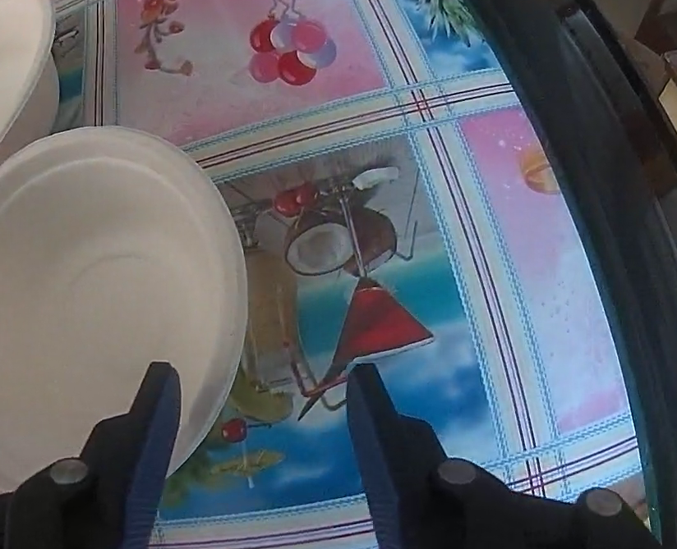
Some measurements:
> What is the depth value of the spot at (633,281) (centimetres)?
16.4
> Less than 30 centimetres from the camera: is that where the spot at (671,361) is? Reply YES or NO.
YES
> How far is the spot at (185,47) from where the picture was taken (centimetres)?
21.9
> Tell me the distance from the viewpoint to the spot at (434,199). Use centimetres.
18.4
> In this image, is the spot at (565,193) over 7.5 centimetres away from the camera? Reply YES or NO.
YES
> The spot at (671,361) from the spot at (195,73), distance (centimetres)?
23.3
